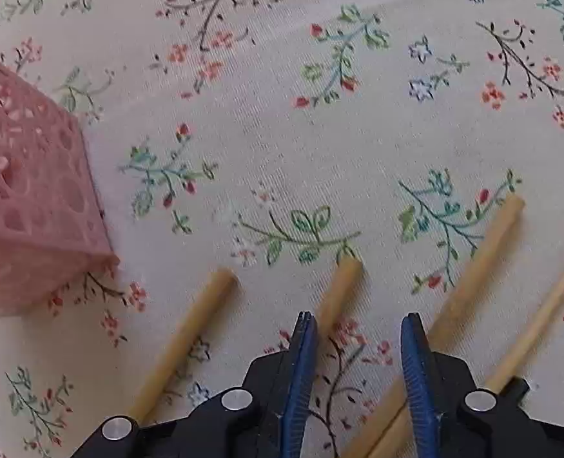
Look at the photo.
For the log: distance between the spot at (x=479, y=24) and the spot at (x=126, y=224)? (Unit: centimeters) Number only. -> 16.6
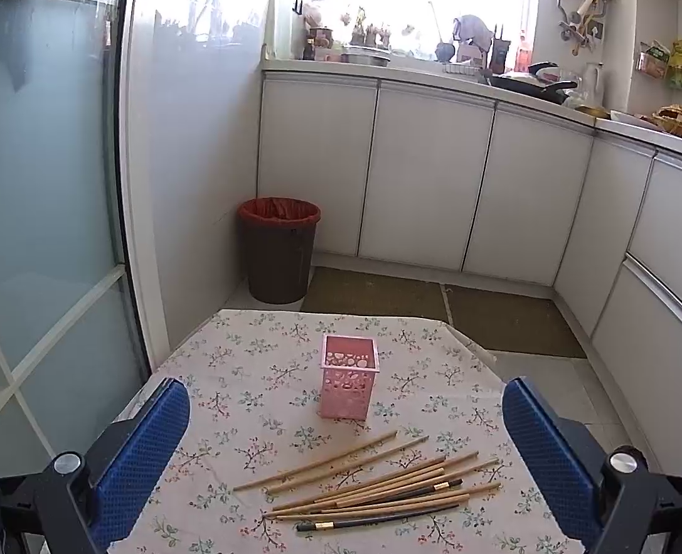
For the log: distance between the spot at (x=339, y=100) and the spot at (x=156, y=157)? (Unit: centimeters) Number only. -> 70.2
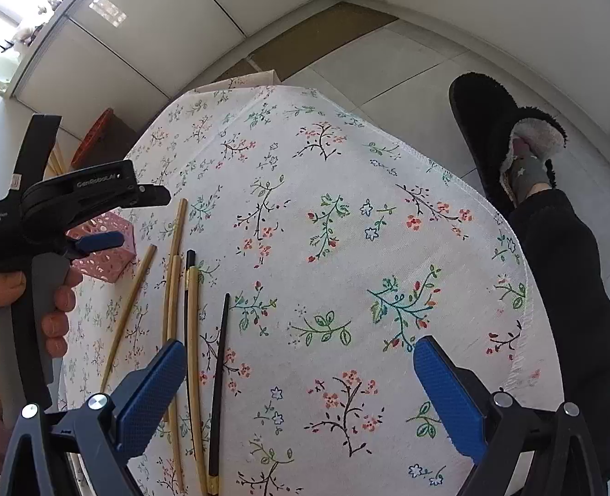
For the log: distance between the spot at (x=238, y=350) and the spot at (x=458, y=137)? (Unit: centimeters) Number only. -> 51.7
